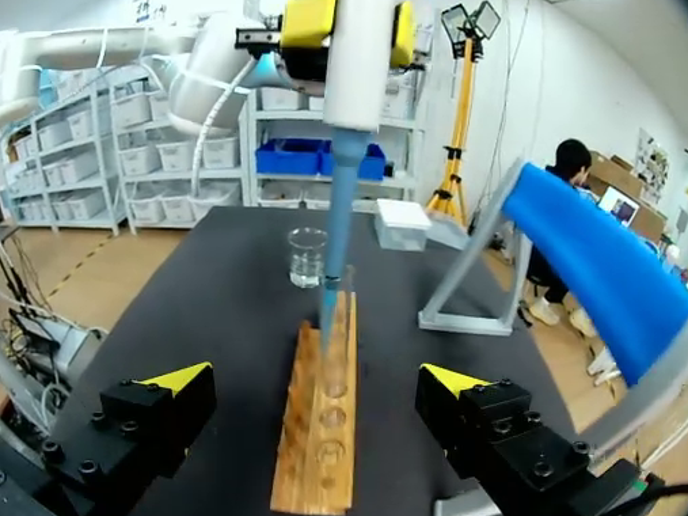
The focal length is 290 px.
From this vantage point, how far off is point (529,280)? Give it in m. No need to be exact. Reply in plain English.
Approximately 1.4 m.
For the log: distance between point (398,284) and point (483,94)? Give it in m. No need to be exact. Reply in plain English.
Roughly 2.3 m.
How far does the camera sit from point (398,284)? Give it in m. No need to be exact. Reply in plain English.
Depth: 0.5 m.
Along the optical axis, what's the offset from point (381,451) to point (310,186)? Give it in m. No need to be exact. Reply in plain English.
1.9 m behind.
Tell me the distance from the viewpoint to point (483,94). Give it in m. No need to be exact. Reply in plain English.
Around 2.0 m.
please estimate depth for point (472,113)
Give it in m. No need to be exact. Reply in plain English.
Estimated at 2.1 m.
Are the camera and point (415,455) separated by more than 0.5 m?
No
